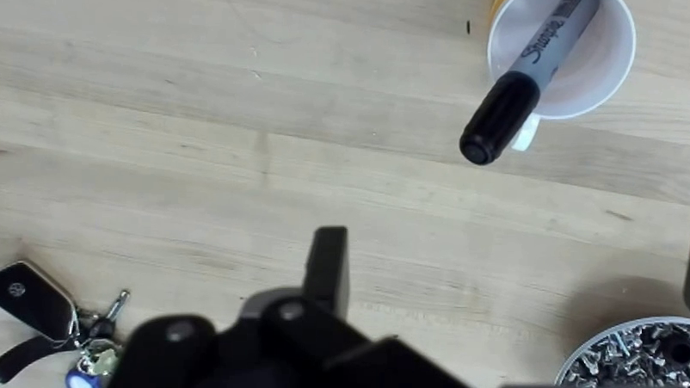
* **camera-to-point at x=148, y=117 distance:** 0.454 m.
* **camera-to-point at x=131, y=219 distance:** 0.494 m.
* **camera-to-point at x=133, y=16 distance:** 0.424 m.
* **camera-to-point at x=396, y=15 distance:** 0.394 m.
